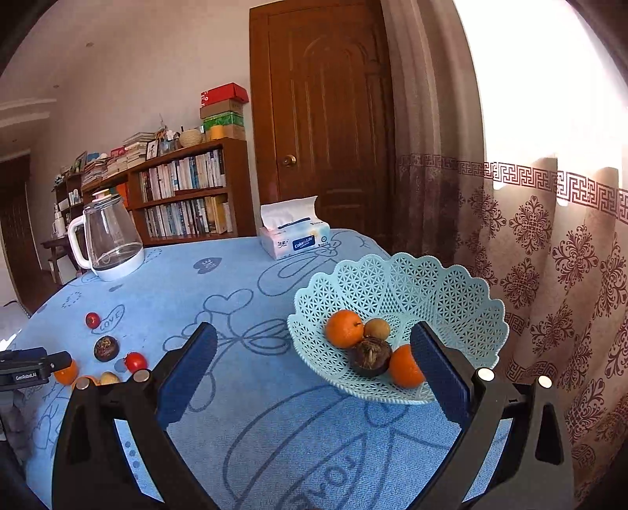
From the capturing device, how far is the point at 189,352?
8.3 centimetres

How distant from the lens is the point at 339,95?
111.7 centimetres

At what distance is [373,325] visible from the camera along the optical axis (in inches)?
9.26

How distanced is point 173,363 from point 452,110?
3.277 feet

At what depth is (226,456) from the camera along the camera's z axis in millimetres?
131

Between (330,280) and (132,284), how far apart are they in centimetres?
40.5

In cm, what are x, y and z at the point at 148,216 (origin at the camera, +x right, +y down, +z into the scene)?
(-112.6, -28.4, 138.5)

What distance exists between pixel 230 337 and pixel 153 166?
150.9cm

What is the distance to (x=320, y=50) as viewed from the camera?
1.015 metres

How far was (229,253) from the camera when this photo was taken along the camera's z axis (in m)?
0.516

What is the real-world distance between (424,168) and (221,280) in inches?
31.93

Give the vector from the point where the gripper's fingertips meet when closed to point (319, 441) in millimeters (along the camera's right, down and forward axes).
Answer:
(5, 105, 18)

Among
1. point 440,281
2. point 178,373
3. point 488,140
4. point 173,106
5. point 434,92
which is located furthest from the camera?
point 173,106

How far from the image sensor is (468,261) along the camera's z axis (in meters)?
0.790

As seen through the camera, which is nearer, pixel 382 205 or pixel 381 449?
pixel 381 449

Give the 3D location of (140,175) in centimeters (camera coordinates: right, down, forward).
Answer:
(-116.8, -56.2, 128.1)

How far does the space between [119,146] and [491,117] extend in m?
2.382

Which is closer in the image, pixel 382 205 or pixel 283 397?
pixel 283 397

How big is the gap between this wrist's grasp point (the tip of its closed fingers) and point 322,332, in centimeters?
12.6

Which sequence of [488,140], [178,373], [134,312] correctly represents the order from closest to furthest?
[178,373] < [134,312] < [488,140]

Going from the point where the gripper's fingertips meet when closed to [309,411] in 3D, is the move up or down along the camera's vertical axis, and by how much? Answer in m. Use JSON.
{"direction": "down", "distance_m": 0.094}

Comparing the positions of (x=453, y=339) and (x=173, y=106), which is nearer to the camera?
(x=453, y=339)

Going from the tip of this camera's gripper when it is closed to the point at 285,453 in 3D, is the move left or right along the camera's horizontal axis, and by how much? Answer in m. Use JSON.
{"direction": "left", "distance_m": 0.020}

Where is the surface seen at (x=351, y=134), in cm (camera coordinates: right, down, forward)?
(21.7, -67.2, 119.4)

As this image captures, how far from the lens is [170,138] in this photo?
115.7cm

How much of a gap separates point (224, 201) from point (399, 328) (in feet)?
3.997

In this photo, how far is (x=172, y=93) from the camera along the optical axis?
46.80 inches
